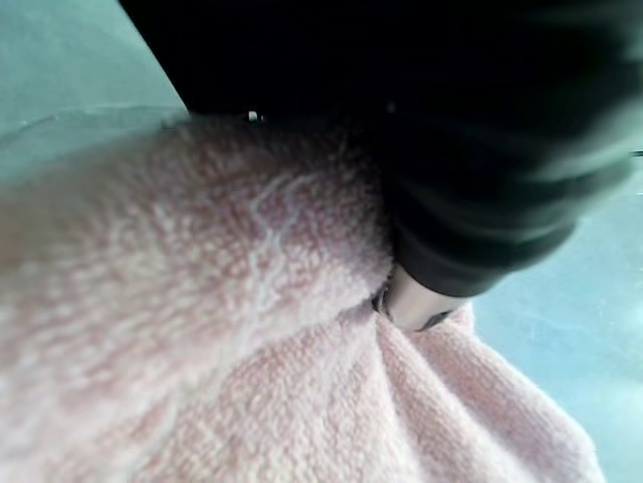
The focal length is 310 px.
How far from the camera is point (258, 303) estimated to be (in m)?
0.08

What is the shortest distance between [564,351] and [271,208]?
335 millimetres

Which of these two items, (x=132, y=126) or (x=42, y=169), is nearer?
(x=42, y=169)

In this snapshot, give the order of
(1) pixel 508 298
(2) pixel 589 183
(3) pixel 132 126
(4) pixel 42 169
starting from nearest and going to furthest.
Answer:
(2) pixel 589 183 → (4) pixel 42 169 → (3) pixel 132 126 → (1) pixel 508 298

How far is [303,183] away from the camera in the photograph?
79 millimetres

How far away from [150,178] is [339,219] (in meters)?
0.04

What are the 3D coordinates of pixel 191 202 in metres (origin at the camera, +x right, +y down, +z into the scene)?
(-0.032, -0.013, 0.073)

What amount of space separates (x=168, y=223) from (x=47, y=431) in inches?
1.82

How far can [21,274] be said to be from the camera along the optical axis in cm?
6.1

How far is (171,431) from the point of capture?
3.19 inches

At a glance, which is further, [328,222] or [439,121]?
[328,222]

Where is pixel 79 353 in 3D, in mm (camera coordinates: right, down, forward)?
(-48, 18, 61)

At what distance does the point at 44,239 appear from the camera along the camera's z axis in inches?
2.54

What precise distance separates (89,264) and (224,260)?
2.6 cm

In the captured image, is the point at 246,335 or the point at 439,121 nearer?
the point at 439,121

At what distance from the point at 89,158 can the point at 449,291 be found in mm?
90

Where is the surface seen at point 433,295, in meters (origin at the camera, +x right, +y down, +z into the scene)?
(0.026, 0.009, 0.080)

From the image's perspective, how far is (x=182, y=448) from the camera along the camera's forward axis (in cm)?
8.3

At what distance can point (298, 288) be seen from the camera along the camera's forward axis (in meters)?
0.08

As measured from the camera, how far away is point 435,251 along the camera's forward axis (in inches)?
2.79

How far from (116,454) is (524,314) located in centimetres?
31.1

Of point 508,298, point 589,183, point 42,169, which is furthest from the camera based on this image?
point 508,298

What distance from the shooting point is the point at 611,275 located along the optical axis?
30.4 cm
